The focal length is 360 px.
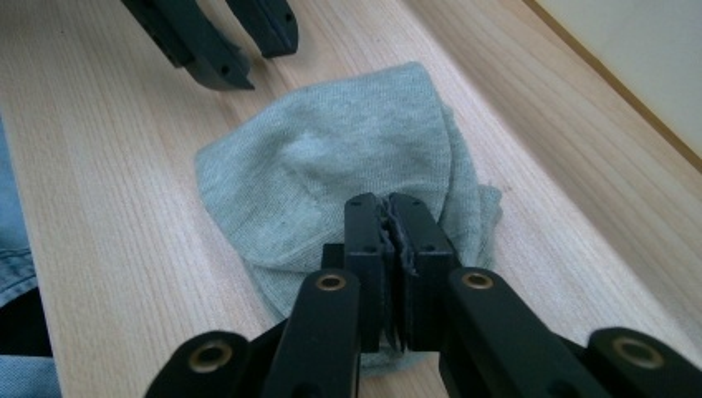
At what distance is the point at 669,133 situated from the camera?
12.5 cm

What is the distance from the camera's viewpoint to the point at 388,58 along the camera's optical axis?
0.482 feet

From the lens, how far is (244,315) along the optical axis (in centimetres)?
11.6

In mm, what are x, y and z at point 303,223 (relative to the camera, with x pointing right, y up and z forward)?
(-12, -6, 95)

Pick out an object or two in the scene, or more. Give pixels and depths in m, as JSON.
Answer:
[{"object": "pale grey-green sock", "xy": [348, 178], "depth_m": 0.094}]

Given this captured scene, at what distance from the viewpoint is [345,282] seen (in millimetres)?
63

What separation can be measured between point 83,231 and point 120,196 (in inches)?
0.68

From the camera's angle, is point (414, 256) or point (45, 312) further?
point (45, 312)

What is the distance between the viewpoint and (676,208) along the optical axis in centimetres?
11.9

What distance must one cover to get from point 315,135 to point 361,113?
0.013 m

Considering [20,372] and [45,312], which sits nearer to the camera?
[45,312]

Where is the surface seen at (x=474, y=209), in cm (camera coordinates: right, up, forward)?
(3.3, -0.3, 9.5)

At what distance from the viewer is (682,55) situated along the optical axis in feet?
0.352

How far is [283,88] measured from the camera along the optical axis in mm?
145

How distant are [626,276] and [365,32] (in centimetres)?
13.1

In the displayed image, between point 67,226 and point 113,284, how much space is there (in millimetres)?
31

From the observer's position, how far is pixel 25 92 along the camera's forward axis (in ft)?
0.508

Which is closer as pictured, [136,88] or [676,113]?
[676,113]
